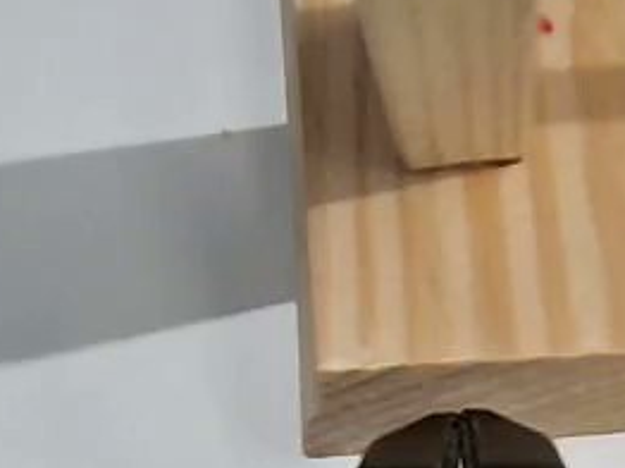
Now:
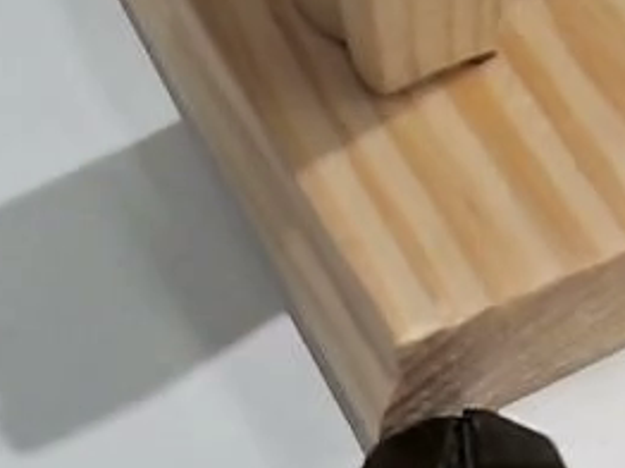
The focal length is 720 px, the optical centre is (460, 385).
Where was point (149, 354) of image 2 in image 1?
out of view
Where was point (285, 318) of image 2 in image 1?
out of view
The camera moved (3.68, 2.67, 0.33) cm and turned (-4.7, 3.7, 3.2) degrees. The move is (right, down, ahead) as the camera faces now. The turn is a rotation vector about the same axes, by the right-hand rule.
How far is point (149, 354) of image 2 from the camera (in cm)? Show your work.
Same point in image 1: out of view, so can't triangulate
Depth: about 11.5 cm
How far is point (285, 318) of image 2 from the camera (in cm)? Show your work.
Same point in image 1: out of view, so can't triangulate
Depth: about 12.0 cm
